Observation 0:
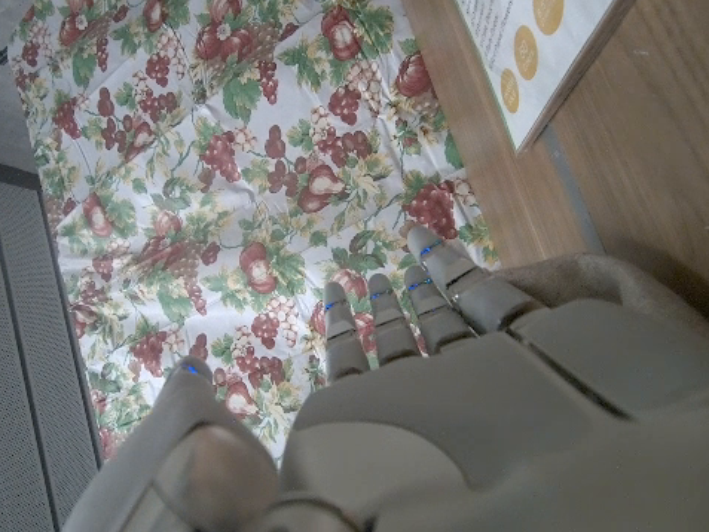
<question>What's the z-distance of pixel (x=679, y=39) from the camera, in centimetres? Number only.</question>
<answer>15.8</answer>
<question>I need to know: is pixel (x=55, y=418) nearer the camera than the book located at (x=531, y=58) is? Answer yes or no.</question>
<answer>no</answer>
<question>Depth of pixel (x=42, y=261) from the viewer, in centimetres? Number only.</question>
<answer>114.7</answer>
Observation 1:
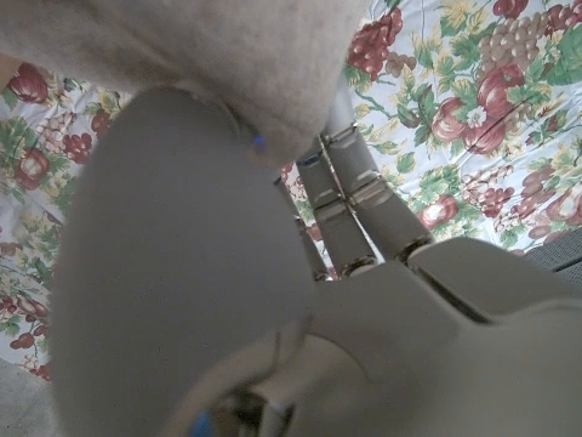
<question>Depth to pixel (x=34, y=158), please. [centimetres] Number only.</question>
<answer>49.4</answer>
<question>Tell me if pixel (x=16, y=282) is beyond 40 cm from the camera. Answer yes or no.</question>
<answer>yes</answer>
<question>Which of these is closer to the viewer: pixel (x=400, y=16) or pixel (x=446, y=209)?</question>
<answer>pixel (x=400, y=16)</answer>
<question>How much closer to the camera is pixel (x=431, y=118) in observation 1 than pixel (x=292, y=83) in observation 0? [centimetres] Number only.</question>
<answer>10.3</answer>
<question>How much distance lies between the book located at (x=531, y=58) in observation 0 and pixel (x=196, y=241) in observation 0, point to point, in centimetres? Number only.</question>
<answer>55.5</answer>
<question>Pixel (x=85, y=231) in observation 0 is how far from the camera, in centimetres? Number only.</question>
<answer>62.7</answer>
